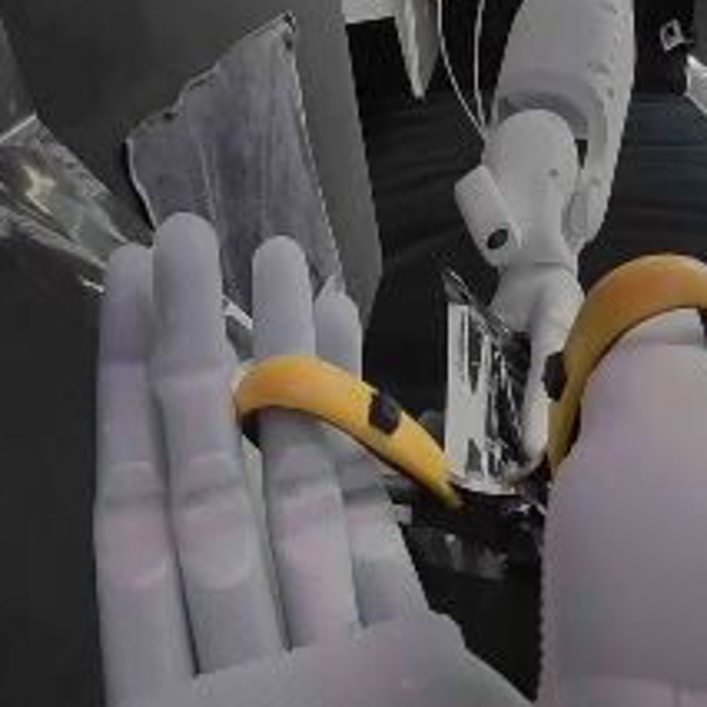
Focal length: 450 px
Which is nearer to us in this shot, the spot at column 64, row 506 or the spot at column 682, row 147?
the spot at column 64, row 506
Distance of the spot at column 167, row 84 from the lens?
30.1 centimeters
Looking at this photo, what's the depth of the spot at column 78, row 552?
21.9 centimeters
